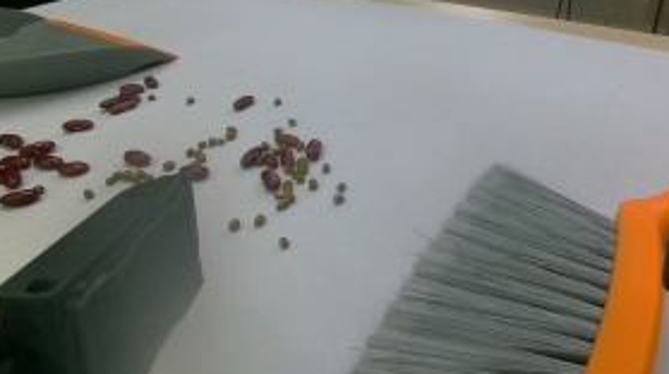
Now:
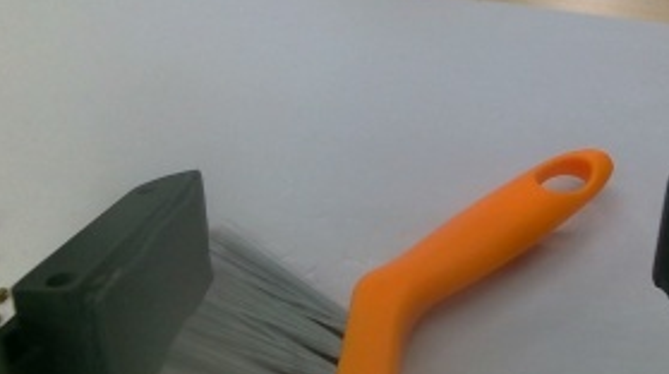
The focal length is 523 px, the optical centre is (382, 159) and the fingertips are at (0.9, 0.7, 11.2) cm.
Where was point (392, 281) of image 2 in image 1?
[649, 208]
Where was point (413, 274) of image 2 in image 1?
[661, 208]
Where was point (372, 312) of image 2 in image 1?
[637, 223]
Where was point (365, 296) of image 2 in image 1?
[629, 213]
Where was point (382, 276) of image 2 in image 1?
[640, 204]
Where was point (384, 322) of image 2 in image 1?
[643, 231]
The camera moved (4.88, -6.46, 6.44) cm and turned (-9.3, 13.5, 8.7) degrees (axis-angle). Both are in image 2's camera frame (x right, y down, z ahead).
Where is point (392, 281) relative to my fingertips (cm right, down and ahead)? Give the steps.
Match in image 1: (649, 208)
Lens distortion: small
Without the rotation = (649, 208) rotated by (9.3, -13.5, -8.7) degrees = (507, 94)
Disparity in y = 94 − 281 = -187 px
Pixels from centre = 94 − 159 = -65 px
Depth = (focal length × move down − pixels from centre × move ahead) / disparity = (523 × (-6.46) − (-65) × 6.44) / (-187) = (-3378.58 − (-418.6)) / (-187) = -2959.98 / (-187) = 15.8 cm
Right of the camera = (x − centre x) × depth / focal length = (392 − 382) × 15.8 / 523 = 0.3 cm
Down from the camera = (y − centre y) × depth / focal length = (281 − 159) × 15.8 / 523 = 3.7 cm
From the fingertips = (right, down, depth) − fingertips = (0.3, 3.7, 15.8) − (0.9, 0.7, 11.2) = (-0.6, 3.0, 4.6) cm
Is that point where the fingertips would close? no
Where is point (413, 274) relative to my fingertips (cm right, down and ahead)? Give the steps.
Match in image 1: (661, 208)
Lens distortion: small
Without the rotation = (661, 208) rotated by (9.3, -13.5, -8.7) degrees = (517, 92)
Disparity in y = 92 − 274 = -182 px
Pixels from centre = 92 − 159 = -67 px
Depth = (focal length × move down − pixels from centre × move ahead) / disparity = (523 × (-6.46) − (-67) × 6.44) / (-182) = (-3378.58 − (-431.48)) / (-182) = -2947.1 / (-182) = 16.2 cm
Right of the camera = (x − centre x) × depth / focal length = (413 − 382) × 16.2 / 523 = 1.0 cm
Down from the camera = (y − centre y) × depth / focal length = (274 − 159) × 16.2 / 523 = 3.6 cm
From the fingertips = (right, down, depth) − fingertips = (1.0, 3.6, 16.2) − (0.9, 0.7, 11.2) = (0.1, 2.9, 5.0) cm
Is that point where the fingertips would close? no
